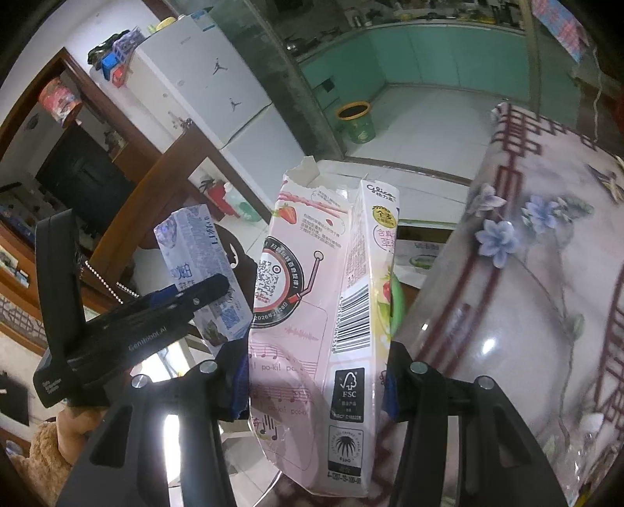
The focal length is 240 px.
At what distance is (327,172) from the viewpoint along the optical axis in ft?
5.333

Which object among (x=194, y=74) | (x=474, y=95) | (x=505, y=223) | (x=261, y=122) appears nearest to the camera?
(x=505, y=223)

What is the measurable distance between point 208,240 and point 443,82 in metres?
2.606

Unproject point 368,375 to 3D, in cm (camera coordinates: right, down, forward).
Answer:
(2.1, 4.2, 8.1)

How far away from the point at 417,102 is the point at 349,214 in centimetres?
224.0

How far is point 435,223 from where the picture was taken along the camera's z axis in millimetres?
926

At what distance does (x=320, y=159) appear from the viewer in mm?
1738

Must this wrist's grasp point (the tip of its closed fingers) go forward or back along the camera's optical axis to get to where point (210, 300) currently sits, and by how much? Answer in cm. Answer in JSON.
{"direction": "forward", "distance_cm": 4.1}

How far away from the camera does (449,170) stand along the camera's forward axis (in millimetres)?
1169

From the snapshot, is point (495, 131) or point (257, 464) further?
point (257, 464)

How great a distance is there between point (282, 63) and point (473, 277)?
1481mm

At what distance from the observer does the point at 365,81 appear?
1.755 metres

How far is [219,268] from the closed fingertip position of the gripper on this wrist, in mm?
104

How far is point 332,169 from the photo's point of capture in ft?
5.292

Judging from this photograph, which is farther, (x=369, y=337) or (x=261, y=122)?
(x=261, y=122)

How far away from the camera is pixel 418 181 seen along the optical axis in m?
1.229

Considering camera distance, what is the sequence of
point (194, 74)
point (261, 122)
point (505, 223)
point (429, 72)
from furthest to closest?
point (429, 72)
point (261, 122)
point (194, 74)
point (505, 223)

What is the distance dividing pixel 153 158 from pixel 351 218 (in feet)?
6.045

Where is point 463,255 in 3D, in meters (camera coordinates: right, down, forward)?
(0.170, -0.008, 0.232)

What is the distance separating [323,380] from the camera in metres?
0.099

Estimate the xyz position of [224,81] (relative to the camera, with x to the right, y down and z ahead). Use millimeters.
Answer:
(-484, -999, 972)

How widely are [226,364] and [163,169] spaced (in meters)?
0.475

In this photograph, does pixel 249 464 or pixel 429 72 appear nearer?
pixel 249 464

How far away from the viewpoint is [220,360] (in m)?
0.086

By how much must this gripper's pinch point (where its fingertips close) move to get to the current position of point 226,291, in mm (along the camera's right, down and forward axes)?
(-72, -13, 58)

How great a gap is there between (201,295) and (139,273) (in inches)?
113.04

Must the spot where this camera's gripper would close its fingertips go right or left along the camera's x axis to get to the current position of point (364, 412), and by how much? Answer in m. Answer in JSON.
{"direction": "right", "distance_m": 0.018}
